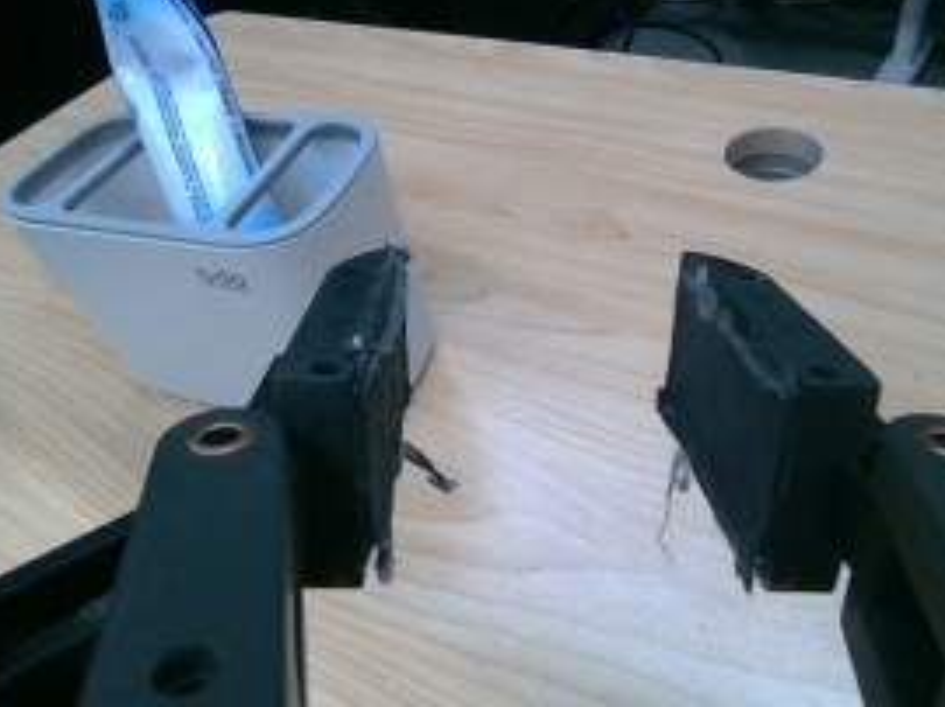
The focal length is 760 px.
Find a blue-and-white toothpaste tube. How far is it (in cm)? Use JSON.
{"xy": [155, 36], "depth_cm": 28.1}
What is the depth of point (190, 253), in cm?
25.5
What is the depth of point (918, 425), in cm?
6.9
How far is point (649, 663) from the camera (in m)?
0.236
